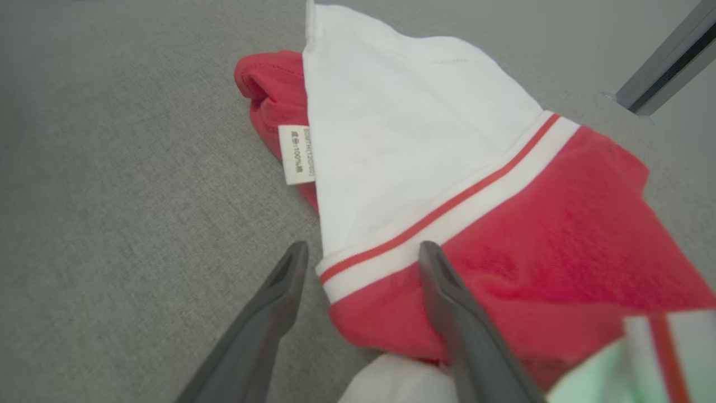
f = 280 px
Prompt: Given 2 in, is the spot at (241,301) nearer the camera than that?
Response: no

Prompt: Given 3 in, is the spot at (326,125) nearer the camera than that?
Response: no

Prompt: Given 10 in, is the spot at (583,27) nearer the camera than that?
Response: no

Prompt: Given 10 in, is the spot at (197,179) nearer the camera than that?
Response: yes

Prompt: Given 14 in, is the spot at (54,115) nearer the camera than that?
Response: yes

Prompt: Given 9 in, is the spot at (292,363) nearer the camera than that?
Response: yes

